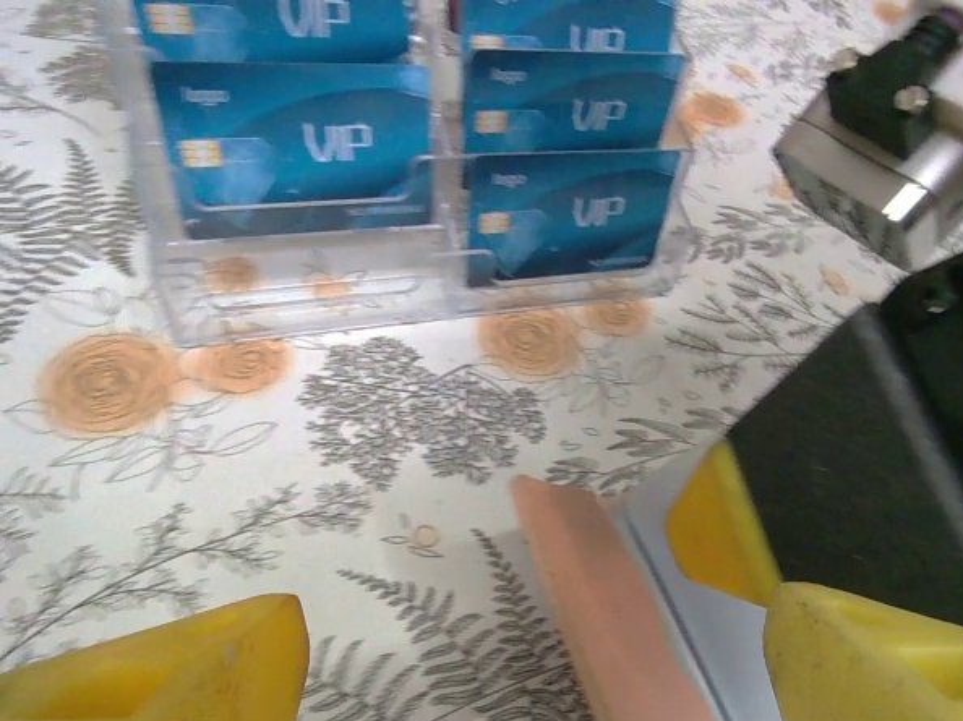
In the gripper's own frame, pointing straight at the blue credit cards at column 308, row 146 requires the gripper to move up.
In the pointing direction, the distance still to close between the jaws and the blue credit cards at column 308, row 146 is 0.155 meters.
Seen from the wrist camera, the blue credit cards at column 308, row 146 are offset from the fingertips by 0.075 meters left.
